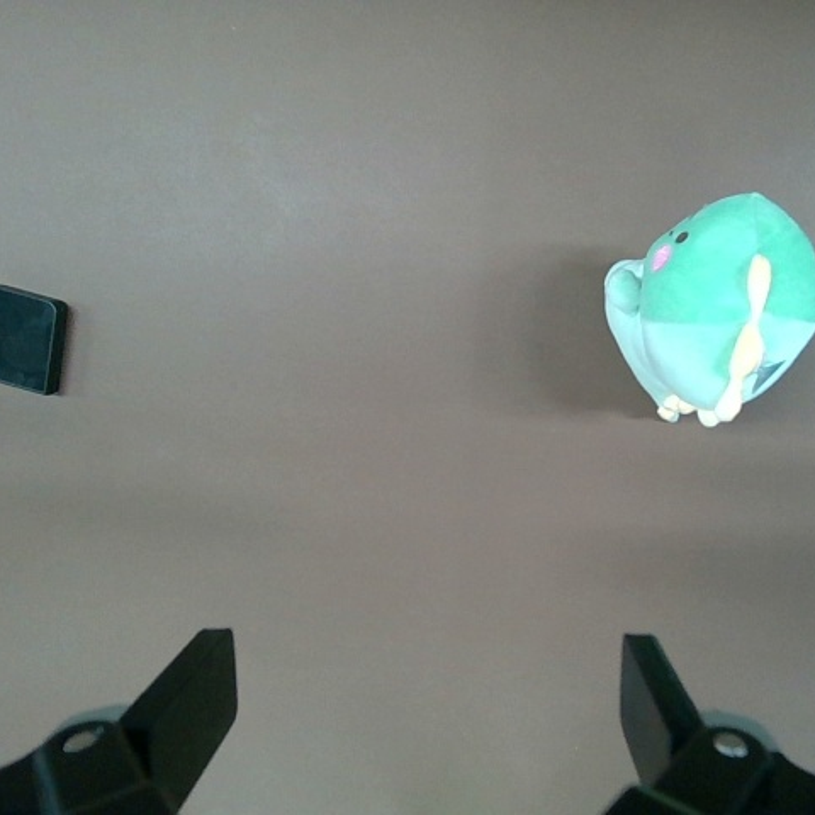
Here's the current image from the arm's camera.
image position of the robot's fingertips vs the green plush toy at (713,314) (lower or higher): Lower.
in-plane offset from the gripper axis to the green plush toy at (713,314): Right 144 millimeters / up 89 millimeters.
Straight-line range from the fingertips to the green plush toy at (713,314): 270 millimeters.
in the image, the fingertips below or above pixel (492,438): Below.
